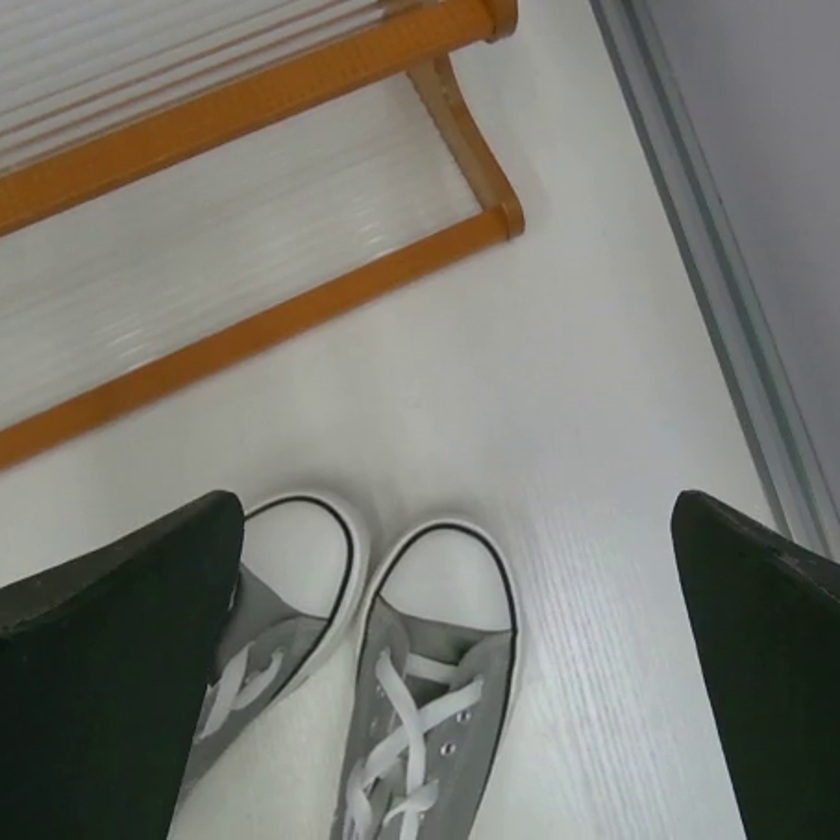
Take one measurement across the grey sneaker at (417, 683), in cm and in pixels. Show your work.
Actual span ≈ 8.0 cm
Edges: (358, 675), (512, 697)
Apparent span = √((512 - 358)² + (697 - 675)²) = 156 px
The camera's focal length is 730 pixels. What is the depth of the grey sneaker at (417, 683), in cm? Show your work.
Depth = focal length · actual span / apparent span = 730 · 8.0 / 156 = 37.4 cm
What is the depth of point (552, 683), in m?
0.409
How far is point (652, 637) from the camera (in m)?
0.418
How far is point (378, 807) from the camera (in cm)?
32.4
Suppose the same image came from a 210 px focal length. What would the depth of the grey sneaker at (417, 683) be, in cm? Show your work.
Depth = focal length · actual span / apparent span = 210 · 8.0 / 156 = 10.8 cm
